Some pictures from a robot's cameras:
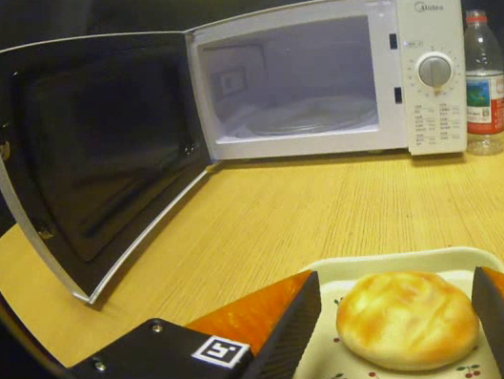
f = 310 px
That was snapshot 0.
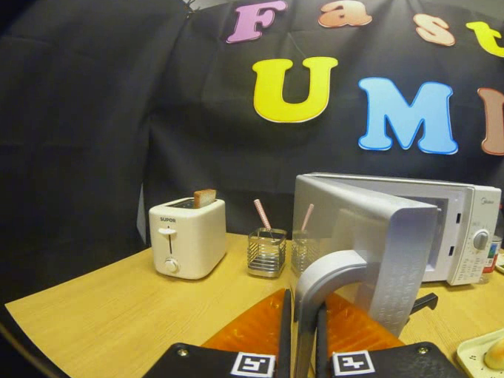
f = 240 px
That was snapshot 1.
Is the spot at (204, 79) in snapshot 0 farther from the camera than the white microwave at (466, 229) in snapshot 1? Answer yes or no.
yes
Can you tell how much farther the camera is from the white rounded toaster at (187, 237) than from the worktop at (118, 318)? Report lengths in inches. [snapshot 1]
6.4 inches
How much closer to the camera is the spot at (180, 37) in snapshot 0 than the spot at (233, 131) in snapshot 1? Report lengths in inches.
16.8 inches
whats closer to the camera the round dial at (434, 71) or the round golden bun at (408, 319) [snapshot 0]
the round golden bun
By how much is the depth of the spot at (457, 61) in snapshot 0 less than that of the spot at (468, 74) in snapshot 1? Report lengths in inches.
10.2 inches
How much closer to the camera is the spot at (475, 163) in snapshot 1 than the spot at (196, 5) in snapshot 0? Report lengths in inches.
8.0 inches
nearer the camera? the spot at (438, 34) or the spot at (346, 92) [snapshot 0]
the spot at (438, 34)
